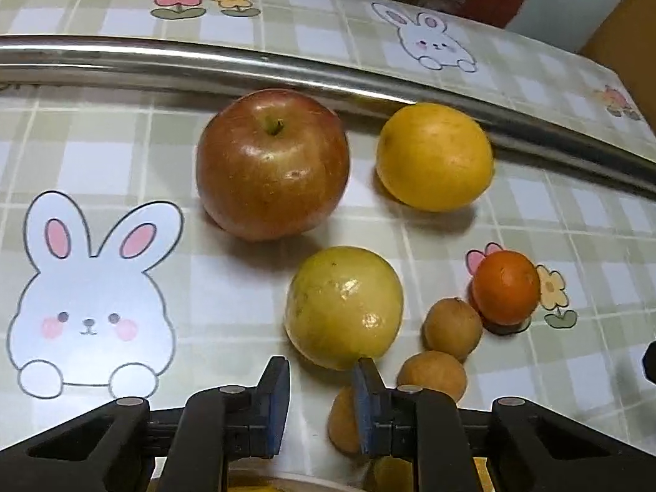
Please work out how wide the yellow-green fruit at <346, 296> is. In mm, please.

43

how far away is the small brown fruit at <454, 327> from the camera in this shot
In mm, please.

196

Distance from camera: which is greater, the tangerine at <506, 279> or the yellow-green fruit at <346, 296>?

tangerine

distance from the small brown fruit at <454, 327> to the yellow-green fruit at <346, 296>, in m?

0.060

